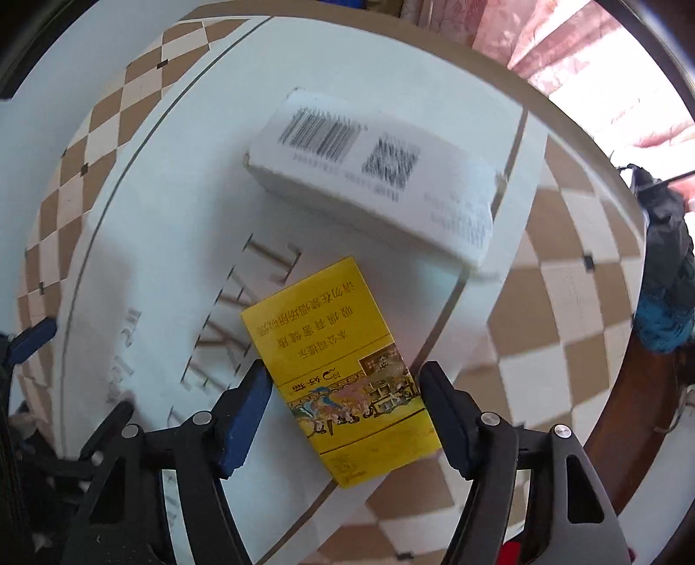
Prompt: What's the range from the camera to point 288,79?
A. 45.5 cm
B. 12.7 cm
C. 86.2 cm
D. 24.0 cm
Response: B

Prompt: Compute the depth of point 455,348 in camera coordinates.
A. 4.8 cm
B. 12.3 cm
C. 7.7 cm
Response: B

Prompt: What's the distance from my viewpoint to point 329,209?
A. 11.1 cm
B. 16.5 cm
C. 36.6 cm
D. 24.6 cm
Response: A

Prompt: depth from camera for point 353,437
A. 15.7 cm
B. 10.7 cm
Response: B

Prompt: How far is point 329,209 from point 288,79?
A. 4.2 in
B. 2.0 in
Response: A

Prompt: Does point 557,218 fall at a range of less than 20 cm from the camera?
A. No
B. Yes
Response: B

